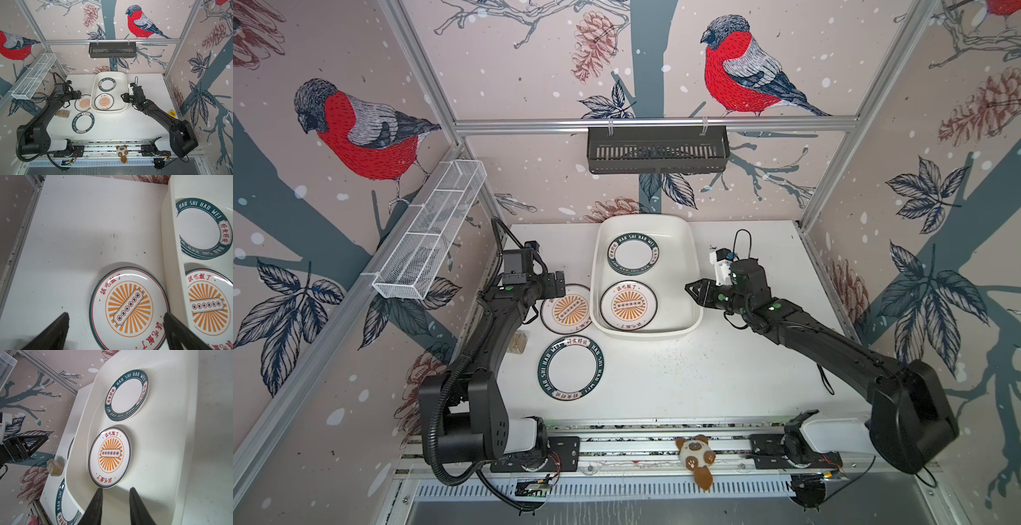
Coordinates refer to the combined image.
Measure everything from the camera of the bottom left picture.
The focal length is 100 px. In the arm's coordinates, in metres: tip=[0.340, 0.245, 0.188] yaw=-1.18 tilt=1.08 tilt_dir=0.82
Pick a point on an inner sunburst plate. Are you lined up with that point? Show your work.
Inner sunburst plate: pixel (109, 457)
Where the gripper would land, going straight down: (163, 491)
Error right in the image ≈ -0.146 m
Error up in the image ≈ 0.090 m
Image right, in the arm's axes = (cos(yaw), sin(yaw)) = (cos(-1.18), sin(-1.18)) = (0.381, -0.925)
Image up, in the arm's axes = (-sin(yaw), cos(yaw)) = (0.925, 0.381)
Move = error right * image right + error up * image up = -0.146 * (0.381, -0.925) + 0.090 * (0.925, 0.381) = (0.028, 0.169) m
Goal = tip + move = (0.340, 0.245) + (0.028, 0.169) = (0.368, 0.414) m
Distance to move = sqrt(0.028^2 + 0.169^2) = 0.171 m
Lined up (within 0.02 m)? 0.171 >= 0.02, so no
